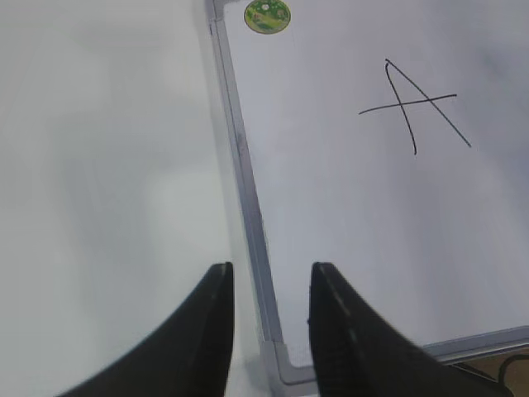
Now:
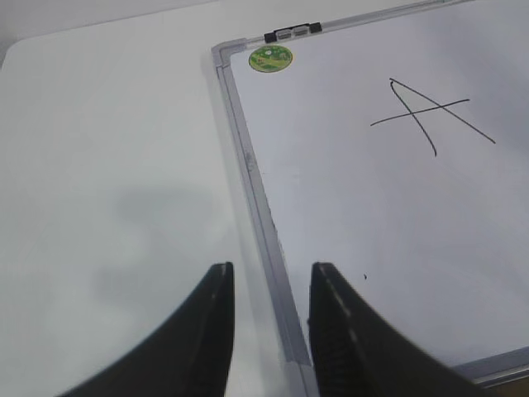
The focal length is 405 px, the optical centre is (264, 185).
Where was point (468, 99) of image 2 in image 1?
[455, 94]
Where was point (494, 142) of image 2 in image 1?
[470, 146]
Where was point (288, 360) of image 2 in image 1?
[266, 339]
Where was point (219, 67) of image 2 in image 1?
[212, 21]
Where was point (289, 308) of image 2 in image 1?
[269, 295]
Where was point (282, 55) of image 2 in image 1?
[280, 12]
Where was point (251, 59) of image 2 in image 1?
[247, 13]
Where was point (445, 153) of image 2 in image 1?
[424, 153]
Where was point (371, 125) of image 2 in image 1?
[360, 113]
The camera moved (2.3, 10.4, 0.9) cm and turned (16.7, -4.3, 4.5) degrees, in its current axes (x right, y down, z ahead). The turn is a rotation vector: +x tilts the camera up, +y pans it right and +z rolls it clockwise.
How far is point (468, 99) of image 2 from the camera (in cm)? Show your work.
Match in image 1: (455, 94)
Lens distortion: small
Corrected for the turn = (455, 94) rotated by (-16.7, 4.3, -4.5) degrees = (484, 196)
Shift in y = 196 - 99 = 97 px
Pixels from centre = 196 - 185 = 11 px
Depth = (focal length × move down - pixels from centre × move ahead) / shift = (405 × 10.4 - 11 × 0.9) / 97 = (4212 - 9.9) / 97 = 4202.1 / 97 = 43.3 cm
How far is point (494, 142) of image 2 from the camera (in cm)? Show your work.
Match in image 1: (470, 146)
Lens distortion: small
Corrected for the turn = (470, 146) rotated by (-16.7, 4.3, -4.5) degrees = (513, 248)
Shift in y = 248 - 142 = 106 px
Pixels from centre = 248 - 185 = 63 px
Depth = (focal length × move down - pixels from centre × move ahead) / shift = (405 × 10.4 - 63 × 0.9) / 106 = (4212 - 56.7) / 106 = 4155.3 / 106 = 39.2 cm
